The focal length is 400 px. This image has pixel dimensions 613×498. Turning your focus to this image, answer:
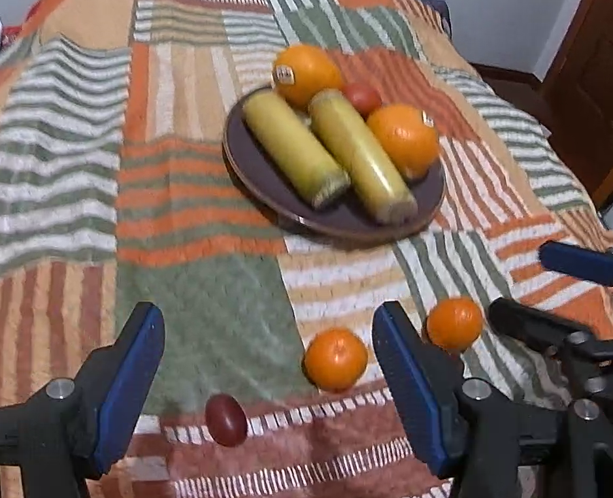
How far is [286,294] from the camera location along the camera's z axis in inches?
9.99

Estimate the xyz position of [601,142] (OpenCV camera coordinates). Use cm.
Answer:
(155.6, -49.7, 162.5)

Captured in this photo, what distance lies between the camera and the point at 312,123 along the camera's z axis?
309 millimetres

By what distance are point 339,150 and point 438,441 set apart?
0.246 meters

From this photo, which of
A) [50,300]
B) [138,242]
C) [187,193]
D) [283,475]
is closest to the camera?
[283,475]

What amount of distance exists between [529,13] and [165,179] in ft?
7.212

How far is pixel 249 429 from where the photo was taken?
0.195m

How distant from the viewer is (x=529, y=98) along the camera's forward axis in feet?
6.244

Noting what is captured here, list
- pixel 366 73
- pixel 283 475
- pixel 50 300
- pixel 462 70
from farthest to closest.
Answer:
1. pixel 462 70
2. pixel 366 73
3. pixel 50 300
4. pixel 283 475

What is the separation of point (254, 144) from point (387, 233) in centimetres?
12.8

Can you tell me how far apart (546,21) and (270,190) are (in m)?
2.295

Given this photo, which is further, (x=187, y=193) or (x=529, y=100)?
(x=529, y=100)

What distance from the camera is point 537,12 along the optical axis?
5.304ft

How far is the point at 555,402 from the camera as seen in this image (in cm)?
23.7

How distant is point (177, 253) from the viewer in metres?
0.255

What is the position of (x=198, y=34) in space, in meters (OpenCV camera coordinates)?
(-0.131, -0.263, 0.434)

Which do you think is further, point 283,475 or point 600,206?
point 600,206

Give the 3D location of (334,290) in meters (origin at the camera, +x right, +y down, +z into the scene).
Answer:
(0.019, 0.027, 0.265)

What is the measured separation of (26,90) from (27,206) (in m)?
0.123

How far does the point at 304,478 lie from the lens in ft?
0.590

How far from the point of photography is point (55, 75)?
0.295 m

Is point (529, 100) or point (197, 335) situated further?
point (529, 100)

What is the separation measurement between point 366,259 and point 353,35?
0.374 metres
